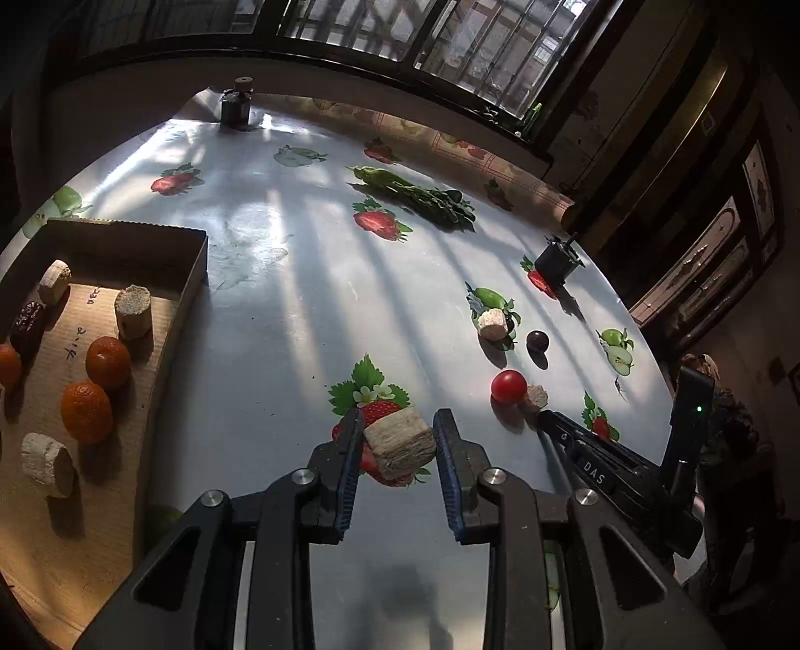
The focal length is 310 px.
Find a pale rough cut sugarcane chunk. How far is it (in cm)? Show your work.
Pixel: (401, 438)
Edge pixels: (374, 455), (430, 431)
Size in the image = sqrt((430 - 374)^2 + (455 - 431)^2) = 61 px
Physical size ≈ 2.2 cm
Depth = focal length * physical size / size in the image = 310 * 2.2 / 61 = 11.2 cm
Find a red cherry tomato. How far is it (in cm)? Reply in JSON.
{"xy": [509, 387], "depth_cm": 23.6}
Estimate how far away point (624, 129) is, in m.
0.902
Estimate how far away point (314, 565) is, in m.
0.129
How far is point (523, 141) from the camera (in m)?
1.058
